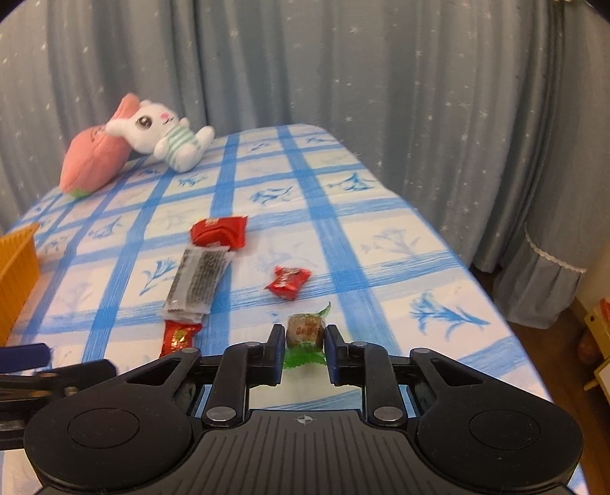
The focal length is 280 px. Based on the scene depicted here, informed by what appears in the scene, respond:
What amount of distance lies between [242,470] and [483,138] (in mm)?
1043

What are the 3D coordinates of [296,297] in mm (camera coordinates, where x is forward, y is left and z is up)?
(227, 6, -27)

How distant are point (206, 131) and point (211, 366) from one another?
489 millimetres

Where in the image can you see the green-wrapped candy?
[305,330]

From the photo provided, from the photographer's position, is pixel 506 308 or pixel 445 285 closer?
pixel 445 285

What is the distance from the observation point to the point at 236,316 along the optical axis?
21.7 centimetres

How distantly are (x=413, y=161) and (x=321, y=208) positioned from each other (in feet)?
2.416

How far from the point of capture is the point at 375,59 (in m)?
0.586

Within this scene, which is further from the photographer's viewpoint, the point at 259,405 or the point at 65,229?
the point at 65,229

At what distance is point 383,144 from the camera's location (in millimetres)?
756

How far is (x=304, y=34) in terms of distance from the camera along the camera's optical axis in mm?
548

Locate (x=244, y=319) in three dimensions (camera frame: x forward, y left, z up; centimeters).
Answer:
(21.4, 4.6, -4.3)

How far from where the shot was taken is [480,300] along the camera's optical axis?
20.4 centimetres

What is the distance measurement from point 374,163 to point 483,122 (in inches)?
16.77

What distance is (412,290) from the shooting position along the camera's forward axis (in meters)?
0.222

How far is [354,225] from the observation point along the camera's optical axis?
0.972ft

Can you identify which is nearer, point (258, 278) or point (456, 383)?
point (456, 383)

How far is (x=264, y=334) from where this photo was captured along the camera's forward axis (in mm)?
203
